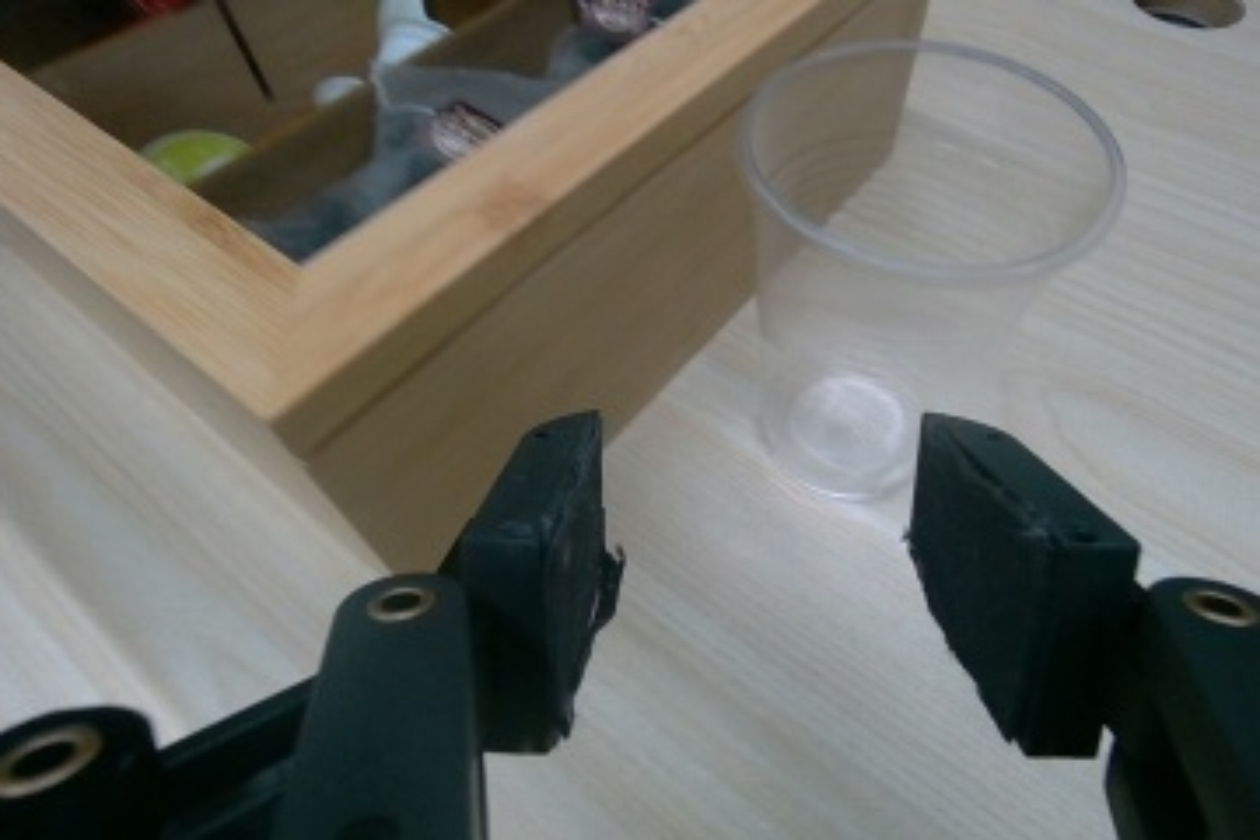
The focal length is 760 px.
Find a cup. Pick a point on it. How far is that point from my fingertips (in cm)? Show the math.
Where the fingertips would meet: pixel (751, 463), depth ~ 11.2 cm
Cup: pixel (932, 166), depth ~ 17.7 cm
Forward = object depth - fingertip depth = 17.7 - 11.2 = 6.5 cm
Right of the fingertips ~ 4.7 cm
Down from the fingertips ~ -6.5 cm
Straight-line distance = sqrt(forward**2 + right**2 + down**2) = sqrt(6.5**2 + 4.7**2 + (-6.5)**2) = 10.3 cm
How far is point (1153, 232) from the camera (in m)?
0.27
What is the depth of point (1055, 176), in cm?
15.5
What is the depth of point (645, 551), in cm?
19.7
